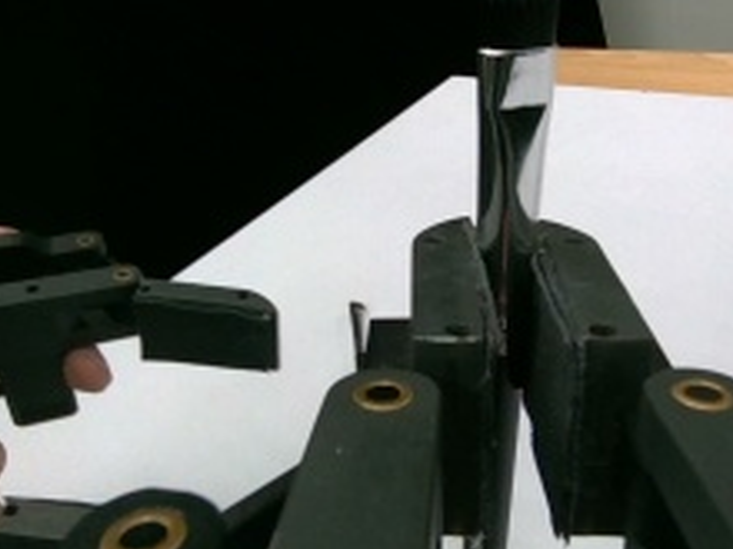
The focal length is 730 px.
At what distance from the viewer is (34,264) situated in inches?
8.57

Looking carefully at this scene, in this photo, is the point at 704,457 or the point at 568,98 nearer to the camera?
the point at 704,457

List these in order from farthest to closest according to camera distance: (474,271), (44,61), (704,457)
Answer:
(44,61), (474,271), (704,457)

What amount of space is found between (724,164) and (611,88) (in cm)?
18.6

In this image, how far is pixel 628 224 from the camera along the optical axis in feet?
1.241

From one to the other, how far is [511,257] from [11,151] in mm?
1257

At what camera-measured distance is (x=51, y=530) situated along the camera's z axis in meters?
0.151

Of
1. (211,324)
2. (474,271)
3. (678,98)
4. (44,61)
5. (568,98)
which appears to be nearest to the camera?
(474,271)

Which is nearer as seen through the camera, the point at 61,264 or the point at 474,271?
the point at 474,271

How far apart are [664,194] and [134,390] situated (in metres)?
0.326

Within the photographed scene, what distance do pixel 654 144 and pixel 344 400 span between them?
410mm

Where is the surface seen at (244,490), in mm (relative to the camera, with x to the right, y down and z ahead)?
(-54, 99, 344)

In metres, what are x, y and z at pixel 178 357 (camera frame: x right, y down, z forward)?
(-0.053, 0.024, 0.216)

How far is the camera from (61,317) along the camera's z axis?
0.668 feet

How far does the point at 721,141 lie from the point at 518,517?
0.853ft

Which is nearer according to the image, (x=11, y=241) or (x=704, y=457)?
(x=704, y=457)

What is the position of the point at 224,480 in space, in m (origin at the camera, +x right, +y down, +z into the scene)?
(-0.065, 0.097, 0.354)

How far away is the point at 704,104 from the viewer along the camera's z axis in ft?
1.444

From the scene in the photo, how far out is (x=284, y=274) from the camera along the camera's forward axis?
0.483 meters

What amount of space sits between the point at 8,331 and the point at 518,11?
6.67 inches

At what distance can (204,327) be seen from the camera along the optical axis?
209 millimetres

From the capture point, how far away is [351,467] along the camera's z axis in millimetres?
62

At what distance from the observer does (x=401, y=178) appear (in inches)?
20.83
